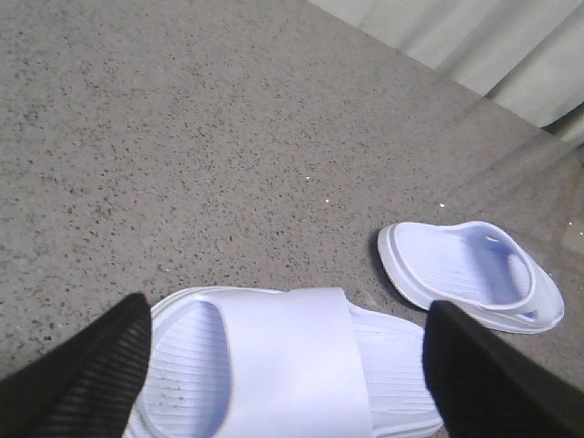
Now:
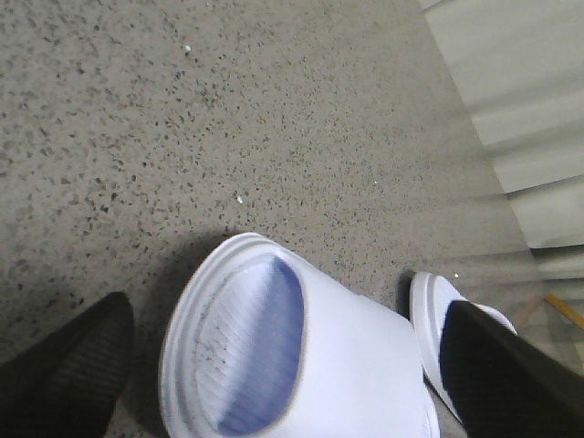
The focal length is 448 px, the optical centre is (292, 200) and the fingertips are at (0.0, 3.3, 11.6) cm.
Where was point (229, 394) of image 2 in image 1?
[196, 419]
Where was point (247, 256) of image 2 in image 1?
[169, 315]
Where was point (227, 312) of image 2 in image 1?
[169, 362]
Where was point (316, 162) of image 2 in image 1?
[233, 198]
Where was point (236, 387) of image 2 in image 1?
[202, 411]
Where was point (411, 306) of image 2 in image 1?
[383, 261]
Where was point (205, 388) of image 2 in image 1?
[165, 424]
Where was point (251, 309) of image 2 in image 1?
[197, 349]
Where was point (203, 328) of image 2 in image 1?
[146, 386]
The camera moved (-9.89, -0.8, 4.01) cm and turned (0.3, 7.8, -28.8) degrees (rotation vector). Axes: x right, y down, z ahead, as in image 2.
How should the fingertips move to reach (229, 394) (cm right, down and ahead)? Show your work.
Same point in image 1: (196, 419)
Lens distortion: small
With the camera's turn undone = (196, 419) rotated by (-0.3, -7.8, 28.8) degrees = (30, 341)
Shift in x = 30 - 229 = -199 px
Pixels from centre = 30 - 292 = -262 px
Depth = (focal length · move right - pixels from centre · move ahead) / shift = (448 · (-9.89) - (-262) · 4.01) / (-199) = (-4430.72 - (-1050.62)) / (-199) = -3380.1 / (-199) = 17.0 cm
Right of the camera = (x - centre x) · depth / focal length = (229 - 292) · 17.0 / 448 = -2.4 cm
Down from the camera = (y - centre y) · depth / focal length = (394 - 200) · 17.0 / 448 = 7.4 cm
From the fingertips = (right, down, depth) - fingertips = (-2.4, 7.4, 17.0) - (0.0, 3.3, 11.6) = (-2.4, 4.1, 5.4) cm
If I closed now, would that point be between the fingertips? no
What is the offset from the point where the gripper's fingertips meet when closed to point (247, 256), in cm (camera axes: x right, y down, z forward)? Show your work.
Same point in image 1: (169, 315)
Lens distortion: small
With the camera's turn undone = (169, 315) rotated by (-0.3, -7.8, 28.8) degrees = (59, 231)
Shift in x = 59 - 247 = -188 px
Pixels from centre = 59 - 292 = -233 px
Depth = (focal length · move right - pixels from centre · move ahead) / shift = (448 · (-9.89) - (-233) · 4.01) / (-188) = (-4430.72 - (-934.33)) / (-188) = -3496.39 / (-188) = 18.6 cm
Right of the camera = (x - centre x) · depth / focal length = (247 - 292) · 18.6 / 448 = -1.9 cm
Down from the camera = (y - centre y) · depth / focal length = (256 - 200) · 18.6 / 448 = 2.3 cm
From the fingertips = (right, down, depth) - fingertips = (-1.9, 2.3, 18.6) - (0.0, 3.3, 11.6) = (-1.9, -1.0, 7.0) cm
If I closed now, would that point be between the fingertips? no
